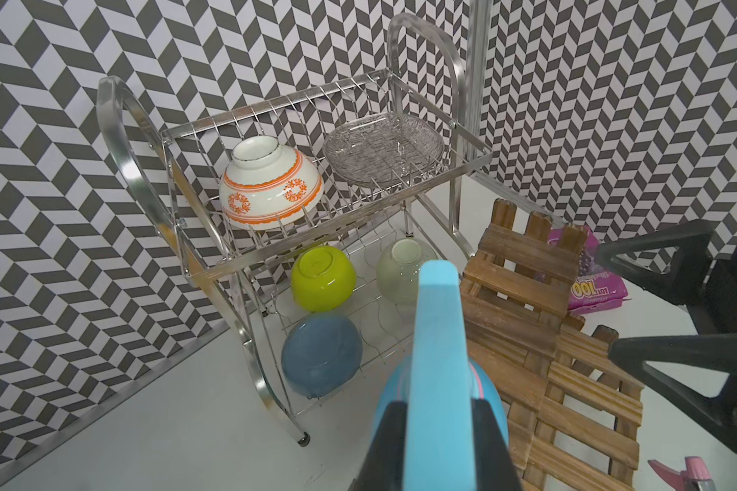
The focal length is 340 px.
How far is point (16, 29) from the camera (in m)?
0.305
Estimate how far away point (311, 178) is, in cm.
40.3
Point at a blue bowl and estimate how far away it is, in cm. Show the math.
Pixel: (324, 344)
Opposite edges: (300, 322), (341, 384)
Size in pixels = √((341 − 300)² + (384 − 322)²) = 74 px
Physical size ≈ 10.0 cm
Depth = focal length × physical size ÷ size in pixels = 340 × 10.0 ÷ 74 = 45.9 cm
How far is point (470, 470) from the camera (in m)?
0.065
